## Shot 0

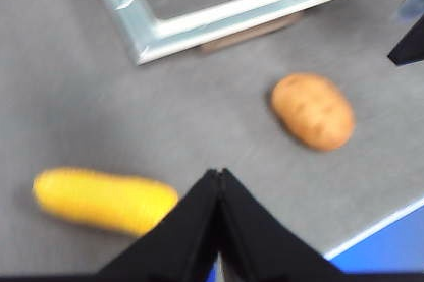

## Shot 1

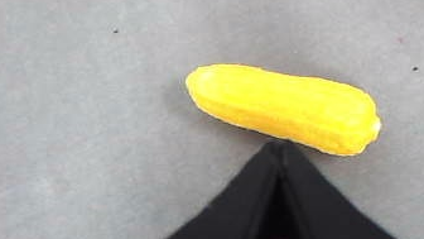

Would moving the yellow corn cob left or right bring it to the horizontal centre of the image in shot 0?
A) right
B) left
A)
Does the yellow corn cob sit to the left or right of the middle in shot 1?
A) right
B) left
A)
